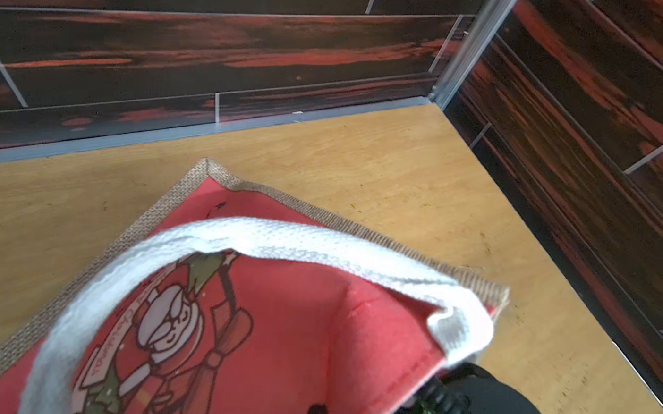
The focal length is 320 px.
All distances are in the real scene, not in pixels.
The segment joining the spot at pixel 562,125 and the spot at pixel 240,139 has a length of 53.8 cm.
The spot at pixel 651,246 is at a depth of 49.1 cm.
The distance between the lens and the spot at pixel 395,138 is 61.6 cm.
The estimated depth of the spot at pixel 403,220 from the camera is 51.5 cm.
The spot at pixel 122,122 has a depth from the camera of 44.2 cm.
